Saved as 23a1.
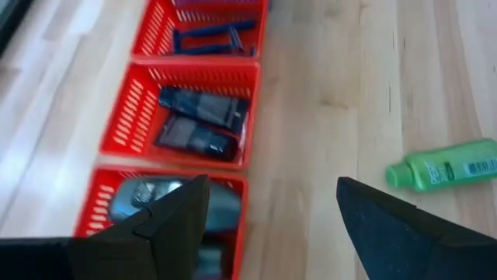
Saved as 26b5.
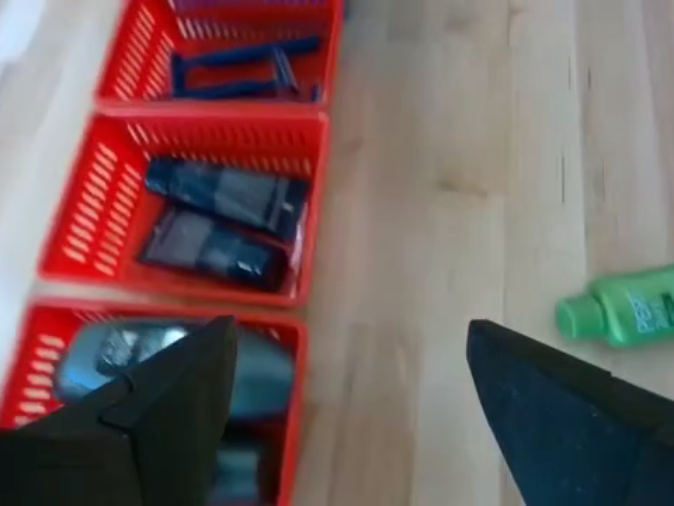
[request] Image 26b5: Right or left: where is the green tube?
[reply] right
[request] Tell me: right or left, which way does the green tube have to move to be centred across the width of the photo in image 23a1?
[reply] left
